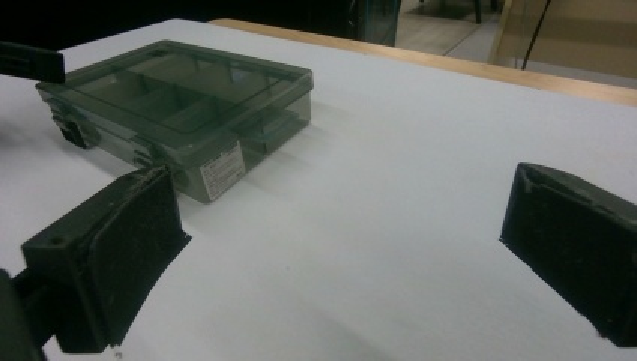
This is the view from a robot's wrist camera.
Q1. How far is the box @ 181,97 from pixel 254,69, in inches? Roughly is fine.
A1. approx. 3 inches

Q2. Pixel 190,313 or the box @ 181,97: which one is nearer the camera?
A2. pixel 190,313

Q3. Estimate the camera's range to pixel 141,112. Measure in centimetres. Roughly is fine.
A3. approx. 25 centimetres

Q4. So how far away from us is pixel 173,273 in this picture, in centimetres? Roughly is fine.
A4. approx. 18 centimetres

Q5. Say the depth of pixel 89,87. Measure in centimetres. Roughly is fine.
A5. approx. 28 centimetres

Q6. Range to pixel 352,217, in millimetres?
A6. approx. 206 millimetres

